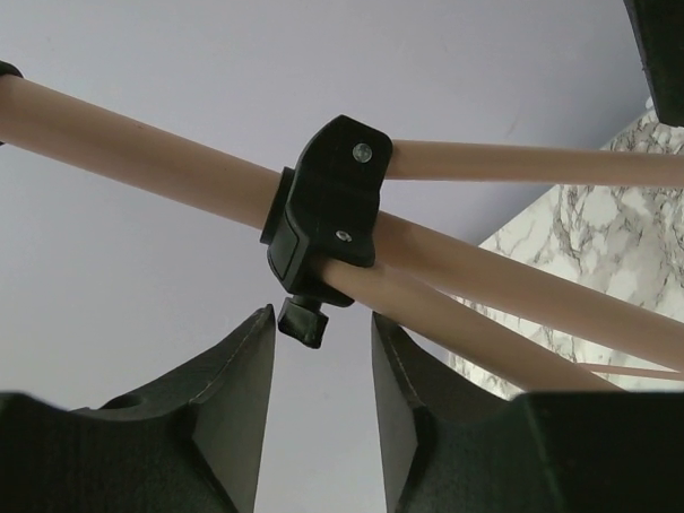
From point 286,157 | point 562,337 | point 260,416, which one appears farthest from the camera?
point 286,157

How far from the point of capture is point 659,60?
0.151m

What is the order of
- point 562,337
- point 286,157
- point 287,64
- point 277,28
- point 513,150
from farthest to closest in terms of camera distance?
point 286,157 > point 287,64 > point 277,28 > point 562,337 > point 513,150

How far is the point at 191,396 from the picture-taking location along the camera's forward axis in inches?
3.06

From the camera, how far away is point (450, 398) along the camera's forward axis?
3.00 inches

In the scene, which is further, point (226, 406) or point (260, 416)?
point (260, 416)

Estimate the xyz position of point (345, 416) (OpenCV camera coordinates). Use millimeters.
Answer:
(4, 209, 575)

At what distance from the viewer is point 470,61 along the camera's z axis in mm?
473

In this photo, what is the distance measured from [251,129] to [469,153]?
0.499m

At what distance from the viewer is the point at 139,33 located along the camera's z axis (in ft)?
1.630

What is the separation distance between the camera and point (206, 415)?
74mm

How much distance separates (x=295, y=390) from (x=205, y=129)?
1.235 ft

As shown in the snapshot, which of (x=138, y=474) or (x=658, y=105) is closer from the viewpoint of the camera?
(x=138, y=474)

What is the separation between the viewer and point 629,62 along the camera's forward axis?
1.453 feet

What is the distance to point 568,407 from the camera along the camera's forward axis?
33 mm

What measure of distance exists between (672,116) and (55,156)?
0.669 feet

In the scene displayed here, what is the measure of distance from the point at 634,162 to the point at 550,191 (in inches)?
16.03

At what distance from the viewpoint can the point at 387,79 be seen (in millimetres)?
507

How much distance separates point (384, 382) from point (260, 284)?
52.6 cm

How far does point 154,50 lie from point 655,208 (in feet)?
1.795

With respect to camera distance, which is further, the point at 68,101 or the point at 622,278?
the point at 622,278

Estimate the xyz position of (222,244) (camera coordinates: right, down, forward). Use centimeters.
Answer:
(-16.8, -1.6, 62.2)

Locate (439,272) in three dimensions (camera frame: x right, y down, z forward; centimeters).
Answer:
(3.2, 0.5, 14.7)
